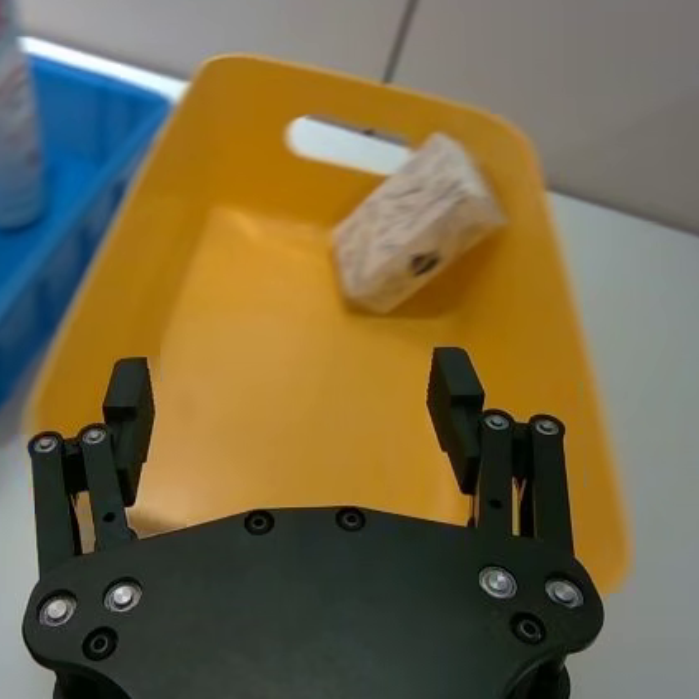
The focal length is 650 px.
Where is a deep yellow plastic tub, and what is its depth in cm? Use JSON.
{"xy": [290, 392], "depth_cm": 36.5}
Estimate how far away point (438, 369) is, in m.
0.17
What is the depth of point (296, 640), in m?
0.10
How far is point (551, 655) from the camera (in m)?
0.10
